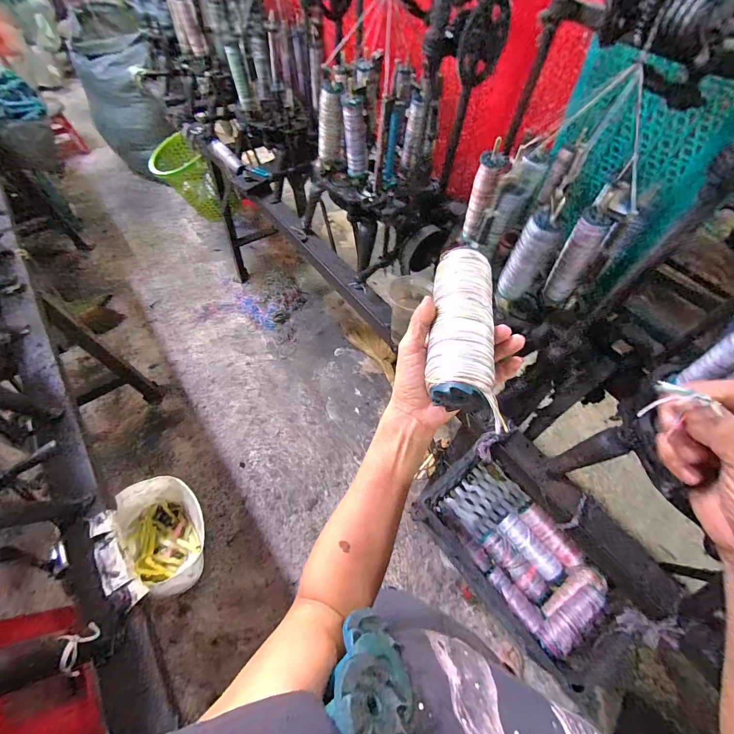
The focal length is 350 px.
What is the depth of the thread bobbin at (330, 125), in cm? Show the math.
Endpoints: (328, 81), (328, 170)
Actual size ≈ 21.0 cm
Size in the image = 170 - 81 = 89 px
Depth = focal length * actual size / size in the image = 350 * 21.0 / 89 = 82.6 cm
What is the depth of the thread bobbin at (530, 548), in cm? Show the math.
Endpoints: (504, 518), (560, 580)
Actual size ≈ 19.5 cm
Size in the image = sqrt((560 - 504)^2 + (580 - 518)^2) = 84 px
Depth = focal length * actual size / size in the image = 350 * 19.5 / 84 = 81.2 cm
